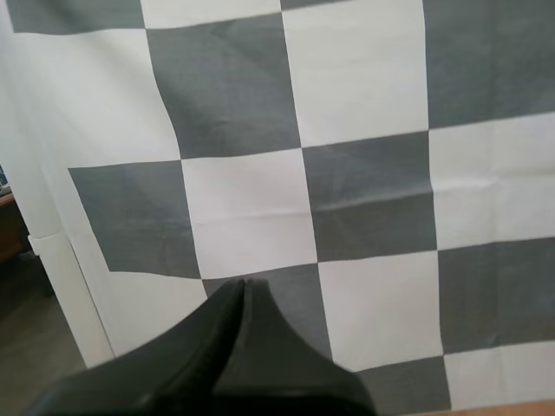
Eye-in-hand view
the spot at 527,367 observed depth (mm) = 469
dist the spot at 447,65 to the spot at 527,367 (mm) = 427
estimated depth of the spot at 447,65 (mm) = 390
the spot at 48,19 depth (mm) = 388
